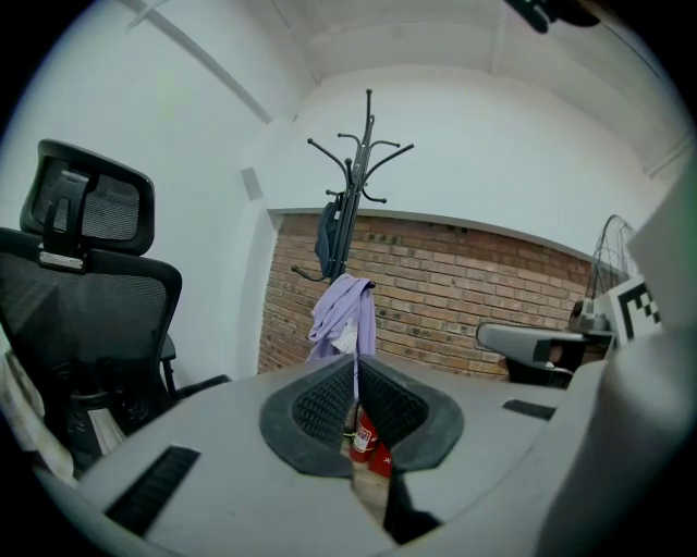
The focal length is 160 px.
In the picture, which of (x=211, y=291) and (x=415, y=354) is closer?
(x=415, y=354)

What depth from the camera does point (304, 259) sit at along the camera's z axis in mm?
1062

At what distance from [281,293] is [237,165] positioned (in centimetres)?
94.1

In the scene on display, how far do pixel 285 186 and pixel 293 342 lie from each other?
106.4 centimetres

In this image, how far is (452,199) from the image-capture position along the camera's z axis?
0.670 metres

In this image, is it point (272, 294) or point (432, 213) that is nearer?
point (432, 213)

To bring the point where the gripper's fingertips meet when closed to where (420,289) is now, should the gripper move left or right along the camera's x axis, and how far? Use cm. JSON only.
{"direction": "right", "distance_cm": 35.2}

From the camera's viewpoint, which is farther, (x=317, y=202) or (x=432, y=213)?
(x=317, y=202)

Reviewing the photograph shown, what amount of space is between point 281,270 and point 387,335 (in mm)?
826

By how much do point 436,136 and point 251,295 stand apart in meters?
1.548

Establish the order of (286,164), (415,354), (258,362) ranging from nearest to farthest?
(415,354)
(286,164)
(258,362)

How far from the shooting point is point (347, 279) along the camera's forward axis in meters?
0.461

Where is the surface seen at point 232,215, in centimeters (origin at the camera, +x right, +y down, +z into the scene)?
(-79.9, -41.3, 92.9)

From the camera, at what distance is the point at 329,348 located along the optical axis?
0.397 m

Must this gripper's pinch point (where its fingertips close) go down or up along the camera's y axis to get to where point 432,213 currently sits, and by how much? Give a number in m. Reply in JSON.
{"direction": "up", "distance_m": 0.351}

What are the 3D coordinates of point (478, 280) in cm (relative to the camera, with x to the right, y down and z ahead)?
(65.1, 1.6, 71.9)

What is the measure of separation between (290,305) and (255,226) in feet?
1.908

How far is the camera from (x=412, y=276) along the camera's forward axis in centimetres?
83.3

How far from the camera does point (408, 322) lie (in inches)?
32.04

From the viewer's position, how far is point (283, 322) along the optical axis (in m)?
1.069

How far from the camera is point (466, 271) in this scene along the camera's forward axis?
74.4 cm

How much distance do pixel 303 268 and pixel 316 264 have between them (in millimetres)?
102

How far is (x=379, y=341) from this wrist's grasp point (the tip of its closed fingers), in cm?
81.2

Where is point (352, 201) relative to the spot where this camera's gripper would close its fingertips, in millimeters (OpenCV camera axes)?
(-5, -299, 395)

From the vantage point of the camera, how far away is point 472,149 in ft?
2.111

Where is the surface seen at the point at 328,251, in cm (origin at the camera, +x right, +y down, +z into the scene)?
(-6.9, -7.6, 48.7)

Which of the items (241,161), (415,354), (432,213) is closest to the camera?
(432,213)
